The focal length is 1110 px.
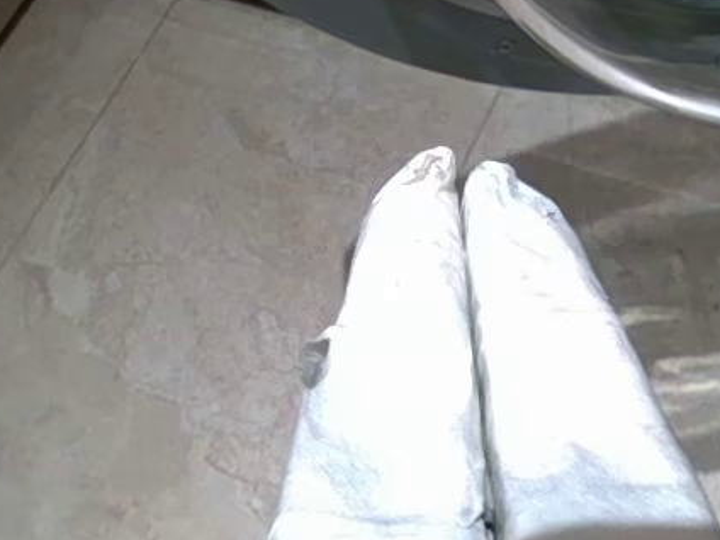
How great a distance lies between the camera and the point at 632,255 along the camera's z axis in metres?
0.831

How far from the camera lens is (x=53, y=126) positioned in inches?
39.00

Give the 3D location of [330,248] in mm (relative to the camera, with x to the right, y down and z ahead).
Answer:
(-28, -17, 889)

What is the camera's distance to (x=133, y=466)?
0.839 m

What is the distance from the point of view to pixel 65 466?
84.9 centimetres

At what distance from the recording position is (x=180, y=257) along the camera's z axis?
35.78 inches

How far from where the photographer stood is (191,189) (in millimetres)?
935

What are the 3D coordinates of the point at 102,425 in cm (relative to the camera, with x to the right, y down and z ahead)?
(-20.2, 12.0, 85.7)

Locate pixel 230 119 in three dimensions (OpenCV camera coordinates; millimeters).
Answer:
(-116, -129, 960)

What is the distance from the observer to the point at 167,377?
86.5 centimetres

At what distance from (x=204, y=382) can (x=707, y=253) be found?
0.388 m

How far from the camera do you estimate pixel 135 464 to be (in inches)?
33.00

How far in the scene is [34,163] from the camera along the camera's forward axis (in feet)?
3.204

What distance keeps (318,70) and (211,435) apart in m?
0.334
